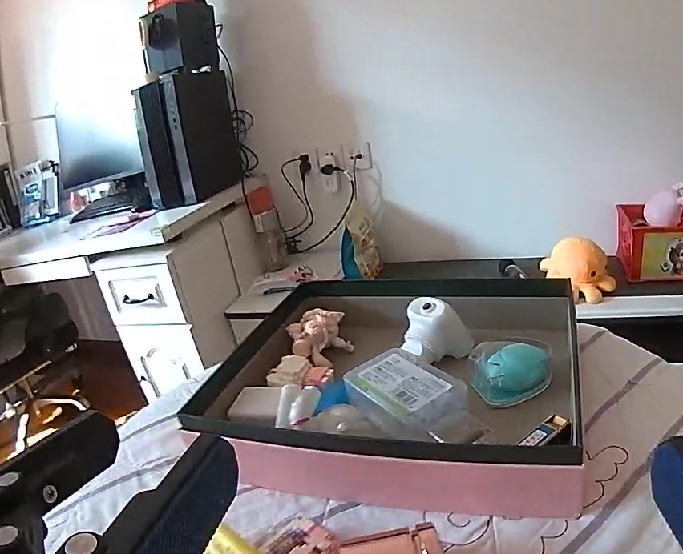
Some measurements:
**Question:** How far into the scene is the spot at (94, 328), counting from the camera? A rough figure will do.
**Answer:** 224 centimetres.

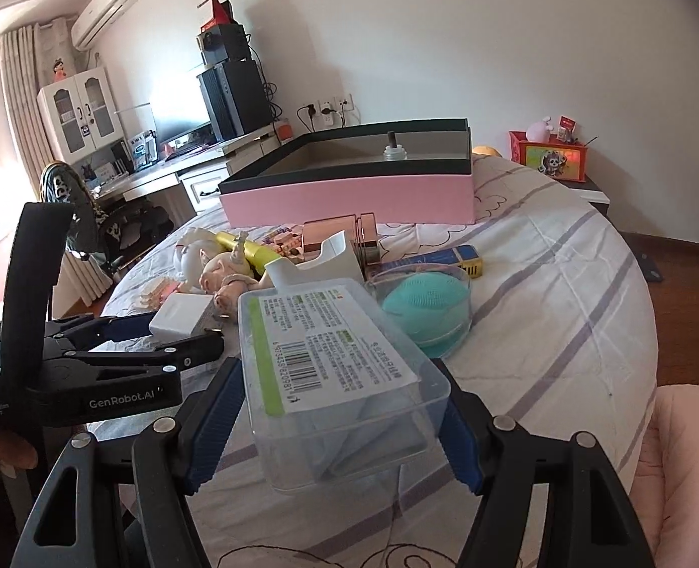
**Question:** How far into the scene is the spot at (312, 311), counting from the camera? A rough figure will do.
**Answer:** 11 centimetres.

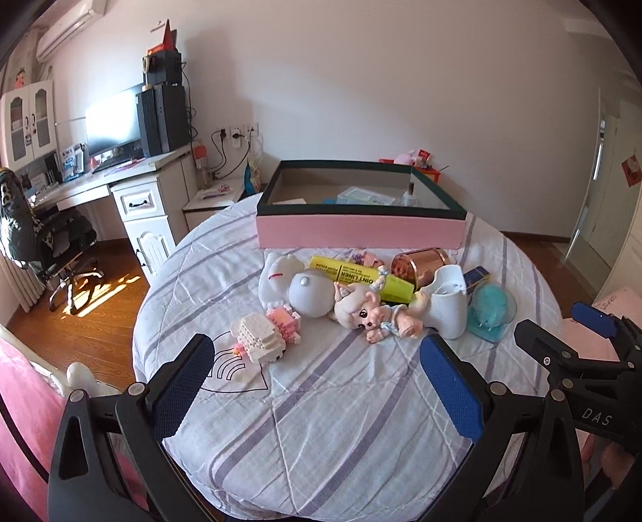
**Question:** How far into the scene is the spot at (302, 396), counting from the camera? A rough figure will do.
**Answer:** 16 centimetres.

